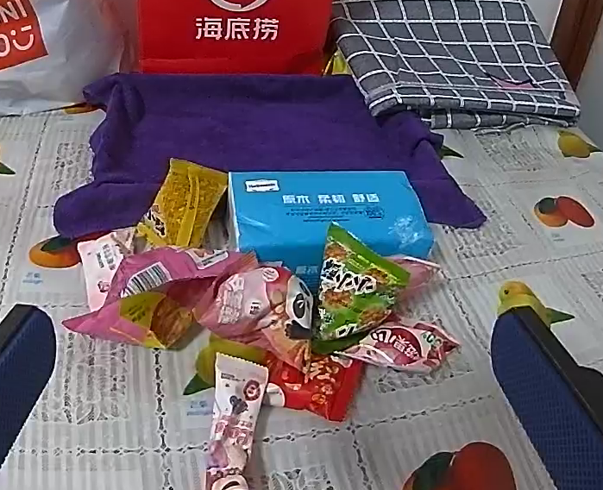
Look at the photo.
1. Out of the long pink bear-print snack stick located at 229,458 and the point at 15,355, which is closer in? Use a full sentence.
Looking at the long pink bear-print snack stick located at 229,458 and the point at 15,355, what sits nearer the lens is the point at 15,355.
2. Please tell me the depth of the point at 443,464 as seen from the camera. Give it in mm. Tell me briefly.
The point at 443,464 is at a depth of 328 mm.
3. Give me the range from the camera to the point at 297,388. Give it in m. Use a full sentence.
The camera is separated from the point at 297,388 by 0.333 m.
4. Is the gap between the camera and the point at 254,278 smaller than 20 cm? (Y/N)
N
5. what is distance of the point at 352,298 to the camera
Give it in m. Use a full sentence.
Looking through the camera, the point at 352,298 is about 0.358 m away.
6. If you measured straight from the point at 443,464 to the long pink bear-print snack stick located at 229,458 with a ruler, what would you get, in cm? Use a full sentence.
The estimated distance from the long pink bear-print snack stick located at 229,458 to the point at 443,464 is 14.1 cm.
